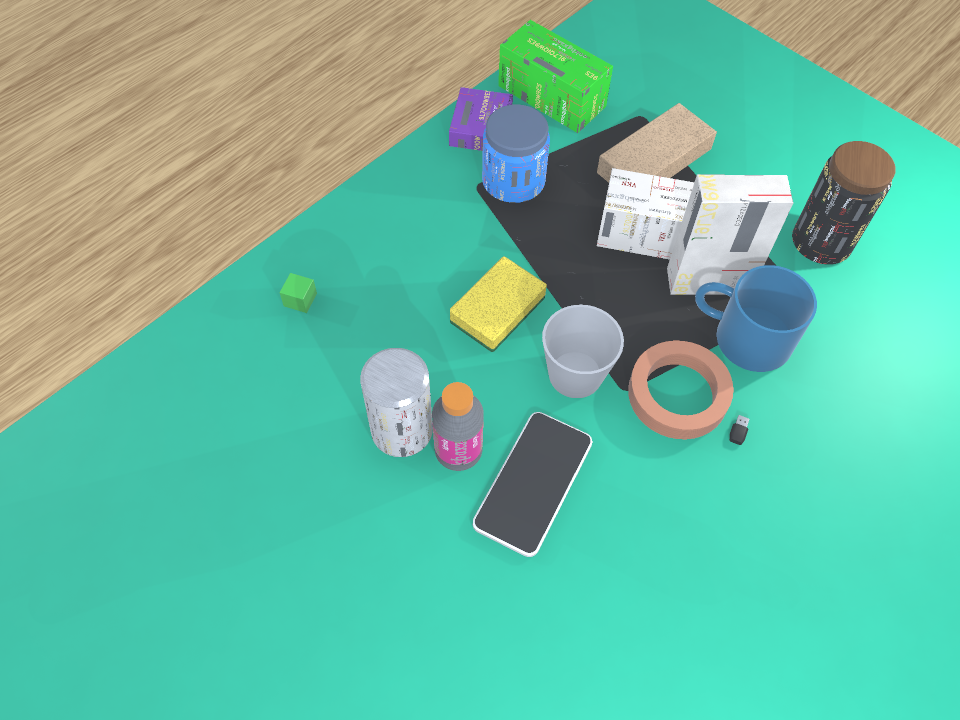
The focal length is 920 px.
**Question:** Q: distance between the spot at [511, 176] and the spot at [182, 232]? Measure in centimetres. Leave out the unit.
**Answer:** 128.2

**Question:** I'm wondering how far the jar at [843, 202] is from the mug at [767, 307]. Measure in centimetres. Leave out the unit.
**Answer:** 14.1

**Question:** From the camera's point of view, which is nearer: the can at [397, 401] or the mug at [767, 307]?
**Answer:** can

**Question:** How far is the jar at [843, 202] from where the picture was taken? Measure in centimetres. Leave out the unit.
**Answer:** 100.8

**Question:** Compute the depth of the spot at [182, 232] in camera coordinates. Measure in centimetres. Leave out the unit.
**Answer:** 214.7

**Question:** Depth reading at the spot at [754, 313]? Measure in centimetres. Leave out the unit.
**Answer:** 106.3

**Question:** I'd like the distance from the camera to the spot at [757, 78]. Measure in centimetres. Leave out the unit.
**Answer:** 126.4

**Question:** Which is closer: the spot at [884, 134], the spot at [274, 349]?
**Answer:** spot at [274, 349]

